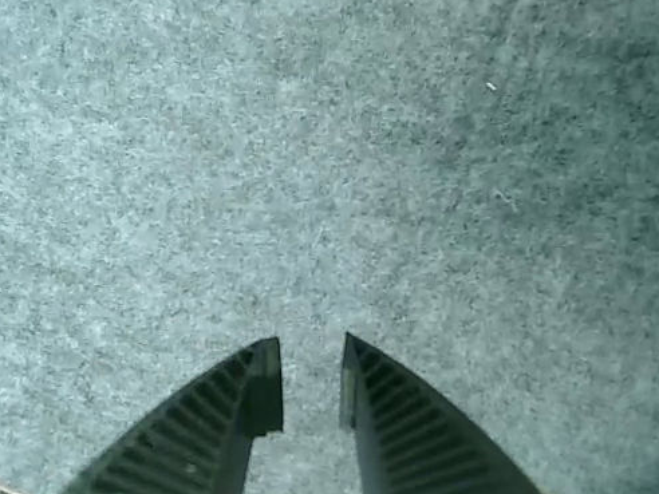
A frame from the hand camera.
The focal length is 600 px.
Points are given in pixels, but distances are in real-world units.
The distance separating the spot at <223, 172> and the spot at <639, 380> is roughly 16.3 centimetres.
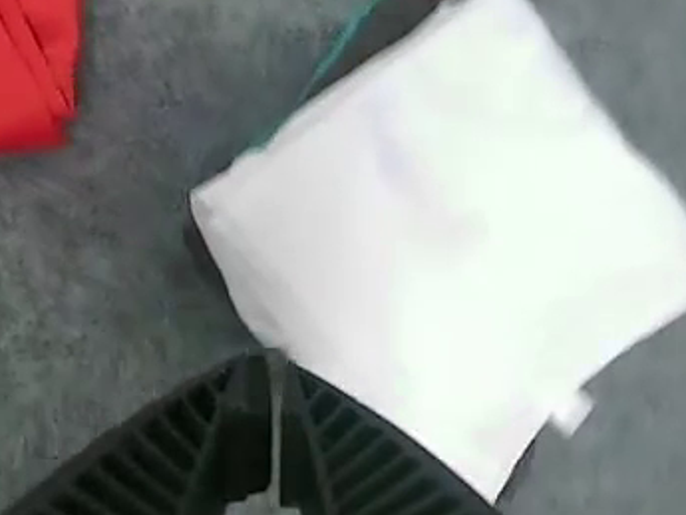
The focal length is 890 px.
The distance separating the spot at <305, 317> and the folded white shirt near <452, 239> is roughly 6.5 centimetres.
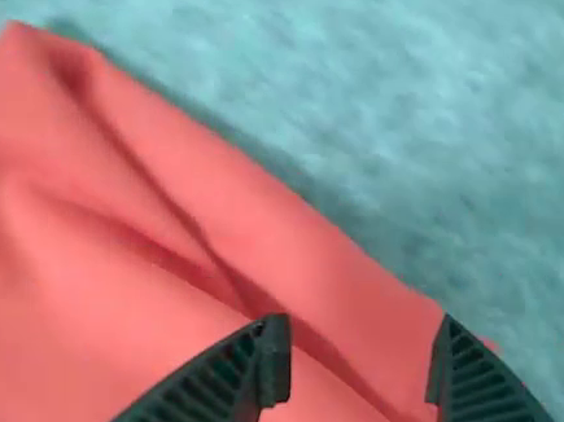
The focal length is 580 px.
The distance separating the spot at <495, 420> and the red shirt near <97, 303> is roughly 10.7 centimetres.
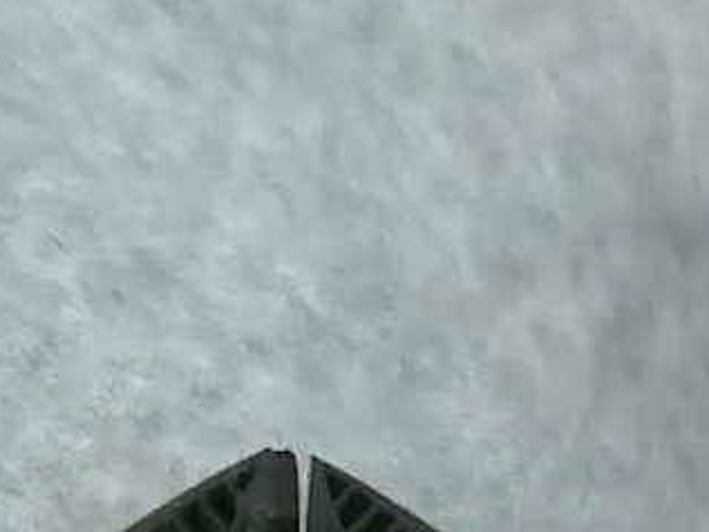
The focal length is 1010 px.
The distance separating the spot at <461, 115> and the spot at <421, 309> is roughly 4.4 centimetres.
